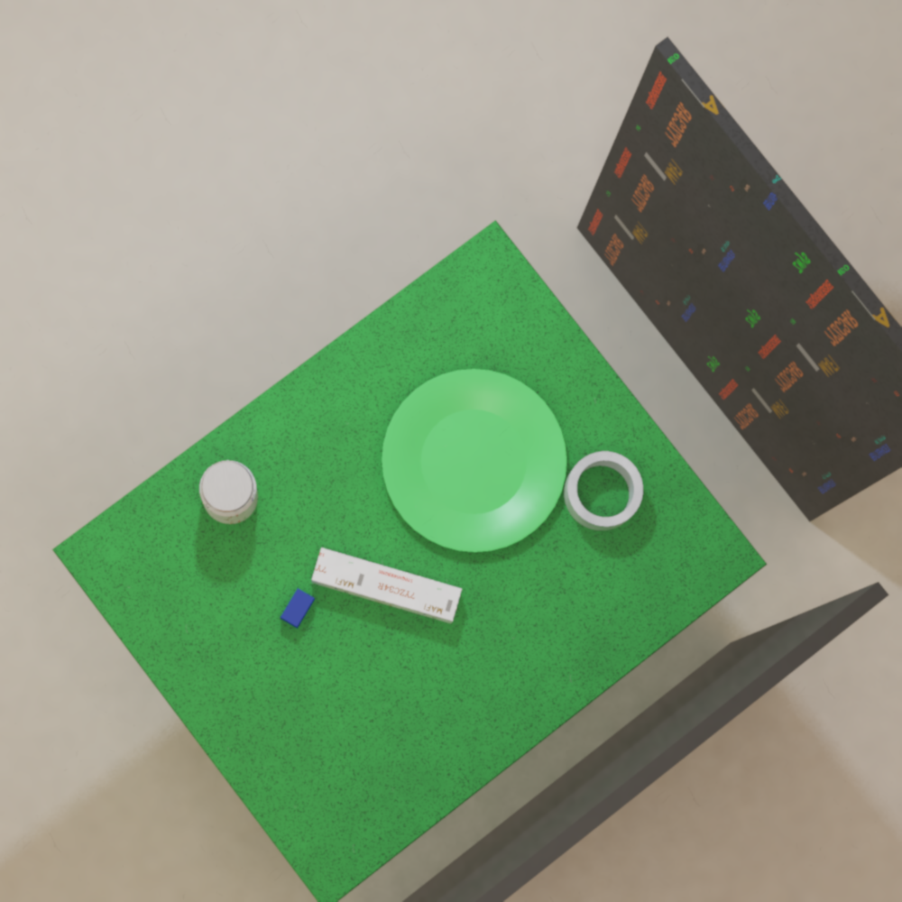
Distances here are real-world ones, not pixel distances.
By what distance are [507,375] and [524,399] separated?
0.127ft

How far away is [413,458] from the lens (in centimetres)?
305.8

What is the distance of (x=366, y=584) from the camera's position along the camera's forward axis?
2.998m

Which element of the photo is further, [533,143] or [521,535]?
[533,143]

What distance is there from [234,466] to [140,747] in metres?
0.824

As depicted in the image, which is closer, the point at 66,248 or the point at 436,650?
the point at 436,650

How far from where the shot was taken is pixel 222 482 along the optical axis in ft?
9.650

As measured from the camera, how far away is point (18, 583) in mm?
3636

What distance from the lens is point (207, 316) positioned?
12.200ft

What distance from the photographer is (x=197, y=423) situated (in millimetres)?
3691

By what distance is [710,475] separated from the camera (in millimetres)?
3723

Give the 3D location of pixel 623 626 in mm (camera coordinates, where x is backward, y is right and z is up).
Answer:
(-3046, 228, -232)

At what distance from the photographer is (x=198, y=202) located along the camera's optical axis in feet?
12.292

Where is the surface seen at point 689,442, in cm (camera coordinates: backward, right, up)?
(-372.9, 38.6, 1.4)

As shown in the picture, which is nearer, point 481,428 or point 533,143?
point 481,428

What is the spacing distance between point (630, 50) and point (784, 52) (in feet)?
0.844

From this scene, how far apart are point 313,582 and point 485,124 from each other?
3.534 ft
